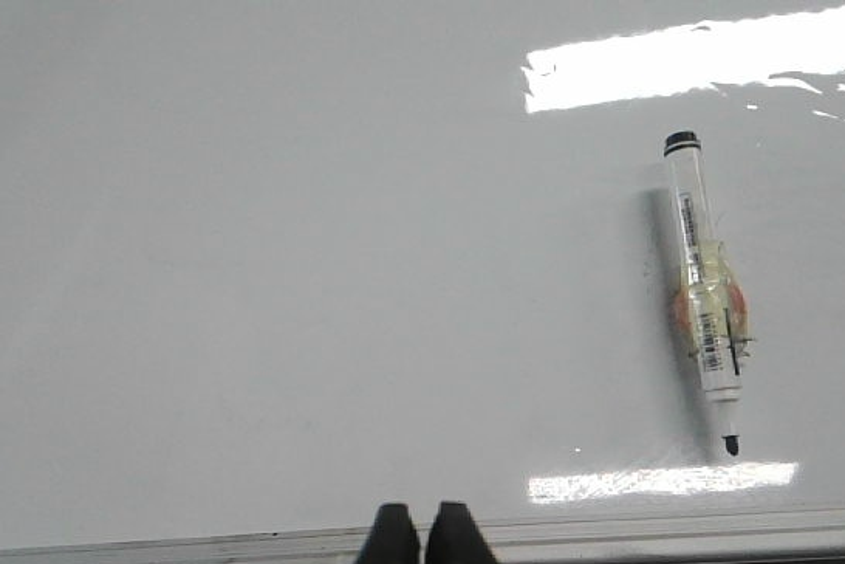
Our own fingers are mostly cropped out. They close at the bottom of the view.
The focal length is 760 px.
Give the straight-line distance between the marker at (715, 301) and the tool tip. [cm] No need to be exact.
The gap is 23 centimeters.
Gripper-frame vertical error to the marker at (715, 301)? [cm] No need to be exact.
The gripper should go 2 centimeters down.
